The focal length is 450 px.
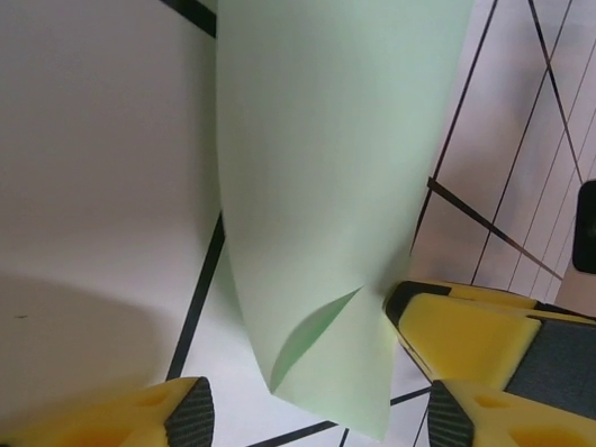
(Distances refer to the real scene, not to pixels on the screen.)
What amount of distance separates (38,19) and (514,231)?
0.303 meters

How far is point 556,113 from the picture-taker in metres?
0.300

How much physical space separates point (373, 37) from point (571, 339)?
0.103 metres

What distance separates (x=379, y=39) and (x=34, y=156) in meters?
0.093

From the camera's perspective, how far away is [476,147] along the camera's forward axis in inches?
7.96

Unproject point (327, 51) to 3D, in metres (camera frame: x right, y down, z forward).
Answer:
(0.007, -0.042, 0.110)

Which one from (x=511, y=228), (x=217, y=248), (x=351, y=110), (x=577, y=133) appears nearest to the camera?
(x=217, y=248)

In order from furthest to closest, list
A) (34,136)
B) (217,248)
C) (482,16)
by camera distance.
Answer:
(482,16)
(217,248)
(34,136)

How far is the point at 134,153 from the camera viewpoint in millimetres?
80

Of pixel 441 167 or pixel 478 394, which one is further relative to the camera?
pixel 441 167

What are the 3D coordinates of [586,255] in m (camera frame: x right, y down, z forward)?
(0.127, 0.014, 0.189)

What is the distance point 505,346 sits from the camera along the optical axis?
0.412ft

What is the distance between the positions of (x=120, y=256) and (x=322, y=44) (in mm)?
67

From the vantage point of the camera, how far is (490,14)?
17.5 cm

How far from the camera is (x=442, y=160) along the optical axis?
178mm

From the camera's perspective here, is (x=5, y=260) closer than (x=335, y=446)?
Yes

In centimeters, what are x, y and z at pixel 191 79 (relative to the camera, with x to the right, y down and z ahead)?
(-2.0, -2.7, 8.4)

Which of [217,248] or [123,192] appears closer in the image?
[123,192]

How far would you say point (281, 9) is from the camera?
0.096 meters

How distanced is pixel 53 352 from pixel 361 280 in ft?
0.320

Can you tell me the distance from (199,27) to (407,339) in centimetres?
11.2

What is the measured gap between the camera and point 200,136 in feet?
0.293

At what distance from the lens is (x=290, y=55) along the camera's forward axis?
0.101m
